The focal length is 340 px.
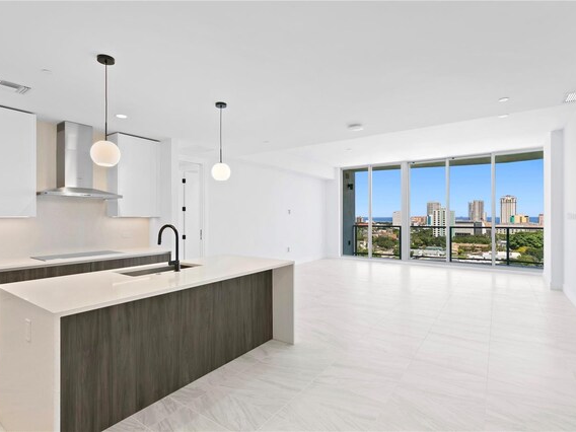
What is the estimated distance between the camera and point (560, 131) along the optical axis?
18.7 ft

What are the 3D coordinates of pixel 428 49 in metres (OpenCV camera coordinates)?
(0.97, -1.16, 2.36)

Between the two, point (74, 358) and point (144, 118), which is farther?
point (144, 118)

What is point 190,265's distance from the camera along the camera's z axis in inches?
125

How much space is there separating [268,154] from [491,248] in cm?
564

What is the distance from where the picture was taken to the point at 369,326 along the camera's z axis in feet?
12.8

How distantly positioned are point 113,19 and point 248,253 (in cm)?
561

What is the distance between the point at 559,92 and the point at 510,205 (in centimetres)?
530

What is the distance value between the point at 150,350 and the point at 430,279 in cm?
583

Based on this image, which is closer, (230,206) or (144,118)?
(144,118)

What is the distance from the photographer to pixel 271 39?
7.15ft

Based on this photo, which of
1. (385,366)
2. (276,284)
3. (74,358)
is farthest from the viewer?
(276,284)

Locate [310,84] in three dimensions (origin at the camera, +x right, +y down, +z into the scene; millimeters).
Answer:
(197, -1155, 2964)

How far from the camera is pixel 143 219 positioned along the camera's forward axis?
5045 mm

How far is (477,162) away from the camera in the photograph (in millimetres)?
8250

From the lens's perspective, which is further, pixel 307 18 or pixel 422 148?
pixel 422 148

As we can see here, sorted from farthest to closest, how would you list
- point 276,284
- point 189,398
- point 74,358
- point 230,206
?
1. point 230,206
2. point 276,284
3. point 189,398
4. point 74,358

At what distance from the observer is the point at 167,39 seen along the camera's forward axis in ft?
7.05

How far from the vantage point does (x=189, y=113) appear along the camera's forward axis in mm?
3697

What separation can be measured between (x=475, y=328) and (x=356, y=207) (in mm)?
6396

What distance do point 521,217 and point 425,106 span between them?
577 cm

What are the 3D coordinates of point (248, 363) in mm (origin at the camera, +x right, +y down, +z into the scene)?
(-347, 1300, 2952)

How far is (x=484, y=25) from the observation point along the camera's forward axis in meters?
2.08
